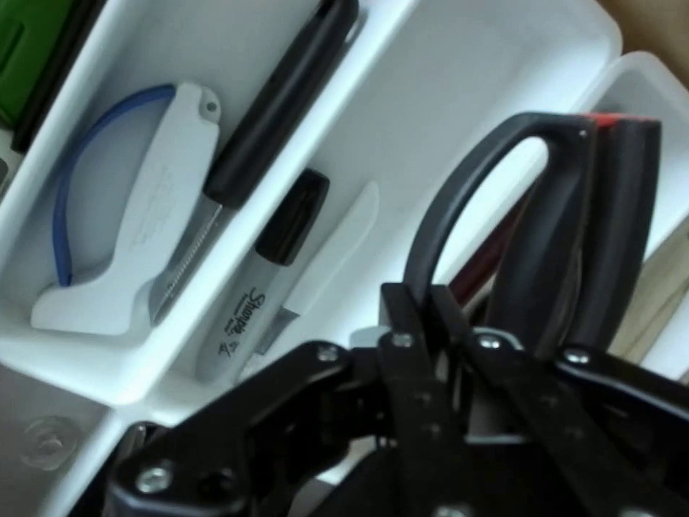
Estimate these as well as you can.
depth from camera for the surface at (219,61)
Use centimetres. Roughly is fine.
It's roughly 23 cm from the lens.
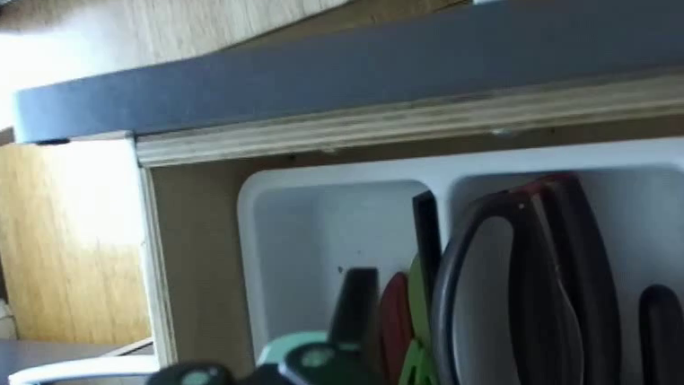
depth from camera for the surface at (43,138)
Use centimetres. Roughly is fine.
It's roughly 25 cm from the lens.
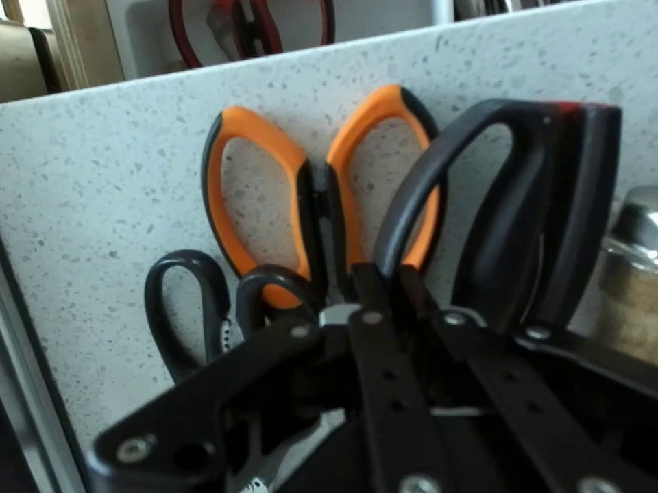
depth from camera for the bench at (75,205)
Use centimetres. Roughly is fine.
It's roughly 21 cm from the lens.
